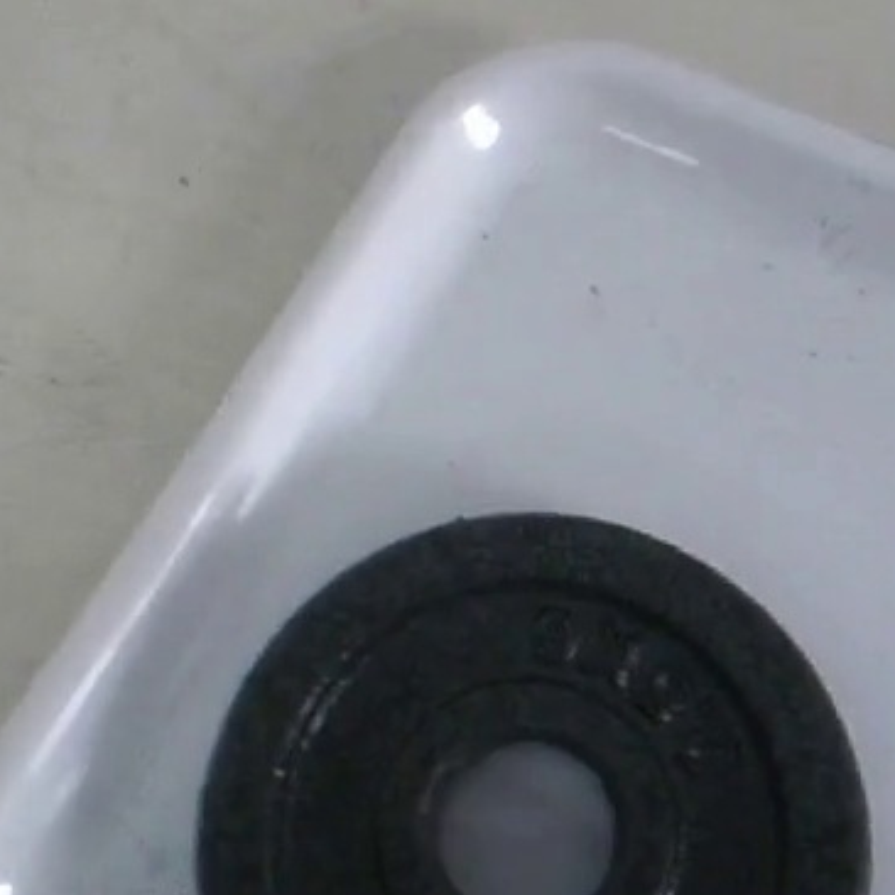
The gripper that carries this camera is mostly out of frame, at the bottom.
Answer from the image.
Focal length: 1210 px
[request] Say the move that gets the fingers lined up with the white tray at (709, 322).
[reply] Right 4.0 cm, up 3.8 cm.
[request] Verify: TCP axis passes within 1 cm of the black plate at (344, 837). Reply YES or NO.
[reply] NO.
